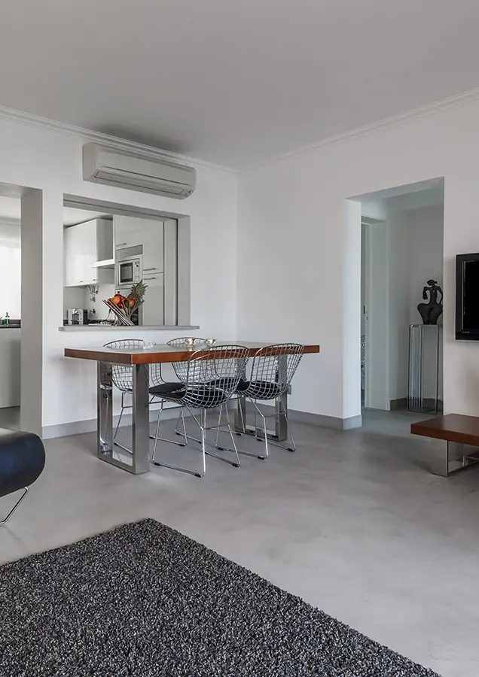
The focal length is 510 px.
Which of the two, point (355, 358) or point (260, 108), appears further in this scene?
point (355, 358)

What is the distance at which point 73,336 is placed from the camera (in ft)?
14.6

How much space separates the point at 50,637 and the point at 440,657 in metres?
1.15

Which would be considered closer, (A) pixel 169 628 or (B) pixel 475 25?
(A) pixel 169 628

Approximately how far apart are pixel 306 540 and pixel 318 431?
7.80 feet

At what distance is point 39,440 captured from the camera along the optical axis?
7.77 ft

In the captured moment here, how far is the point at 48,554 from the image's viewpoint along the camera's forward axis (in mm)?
2074

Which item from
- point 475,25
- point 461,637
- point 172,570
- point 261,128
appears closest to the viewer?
point 461,637

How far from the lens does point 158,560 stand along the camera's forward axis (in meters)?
2.03

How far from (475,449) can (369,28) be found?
283cm

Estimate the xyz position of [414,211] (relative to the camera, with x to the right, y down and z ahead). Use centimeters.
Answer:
(205, -148, 593)

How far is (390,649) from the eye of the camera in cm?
149

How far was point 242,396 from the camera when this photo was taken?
440 centimetres

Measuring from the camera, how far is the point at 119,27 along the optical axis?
9.41 ft

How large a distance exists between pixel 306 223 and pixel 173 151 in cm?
149

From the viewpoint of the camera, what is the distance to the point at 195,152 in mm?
5020

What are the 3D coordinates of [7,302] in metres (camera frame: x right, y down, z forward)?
(-3.59, -0.55, 7.86)

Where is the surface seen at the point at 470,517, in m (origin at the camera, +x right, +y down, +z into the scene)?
(1.15, 0.89, 2.53)

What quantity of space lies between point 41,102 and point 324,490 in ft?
11.3

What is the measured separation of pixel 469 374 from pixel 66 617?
3.17 metres

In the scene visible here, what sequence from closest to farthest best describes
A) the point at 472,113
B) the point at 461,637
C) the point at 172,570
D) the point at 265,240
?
1. the point at 461,637
2. the point at 172,570
3. the point at 472,113
4. the point at 265,240

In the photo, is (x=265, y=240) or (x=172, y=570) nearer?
(x=172, y=570)

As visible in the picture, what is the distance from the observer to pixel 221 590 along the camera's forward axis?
1.80m
